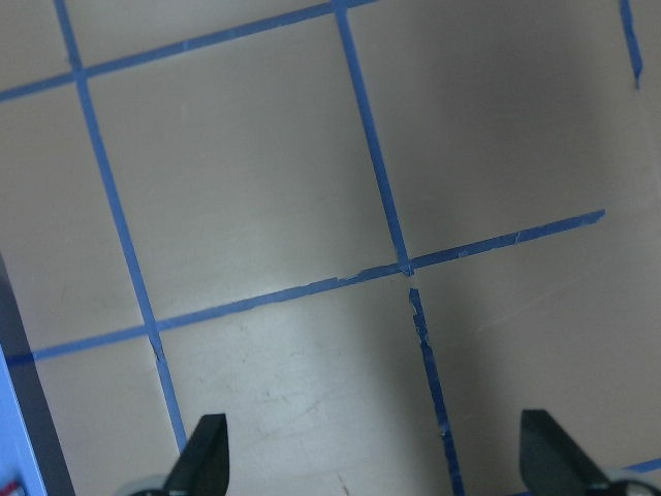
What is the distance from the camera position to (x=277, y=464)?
44.9cm

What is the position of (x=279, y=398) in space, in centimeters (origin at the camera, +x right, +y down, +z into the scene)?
(-5.0, 13.8, 44.5)

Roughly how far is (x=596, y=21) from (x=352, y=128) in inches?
9.27

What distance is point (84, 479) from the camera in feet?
1.477

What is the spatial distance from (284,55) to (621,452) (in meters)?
0.479

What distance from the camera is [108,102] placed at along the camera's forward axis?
42.8 cm

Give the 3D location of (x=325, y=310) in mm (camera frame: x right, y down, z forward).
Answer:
(-7, 56, 439)

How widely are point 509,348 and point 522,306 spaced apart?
0.041 metres

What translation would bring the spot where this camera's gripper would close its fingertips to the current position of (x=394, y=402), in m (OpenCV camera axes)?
(0.044, 0.084, 0.284)

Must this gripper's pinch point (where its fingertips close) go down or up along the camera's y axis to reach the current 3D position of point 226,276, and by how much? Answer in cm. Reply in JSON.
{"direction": "up", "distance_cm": 3.3}

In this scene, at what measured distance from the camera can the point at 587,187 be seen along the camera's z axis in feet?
1.415

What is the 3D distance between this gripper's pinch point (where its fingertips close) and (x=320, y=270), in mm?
281

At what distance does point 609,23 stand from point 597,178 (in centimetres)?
13.7

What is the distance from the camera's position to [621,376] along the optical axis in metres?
0.442

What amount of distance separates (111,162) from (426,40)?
0.302 m

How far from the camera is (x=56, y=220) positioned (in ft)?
1.427

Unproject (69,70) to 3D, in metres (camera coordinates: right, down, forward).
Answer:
(-0.236, -0.160, 0.427)

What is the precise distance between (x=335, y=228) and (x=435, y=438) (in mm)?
217

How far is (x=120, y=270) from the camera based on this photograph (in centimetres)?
43.8

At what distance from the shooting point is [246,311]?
440 mm

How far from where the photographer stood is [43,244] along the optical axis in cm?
43.6

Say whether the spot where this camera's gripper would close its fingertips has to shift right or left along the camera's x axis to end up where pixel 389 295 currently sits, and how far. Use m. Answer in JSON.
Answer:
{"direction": "right", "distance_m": 0.039}
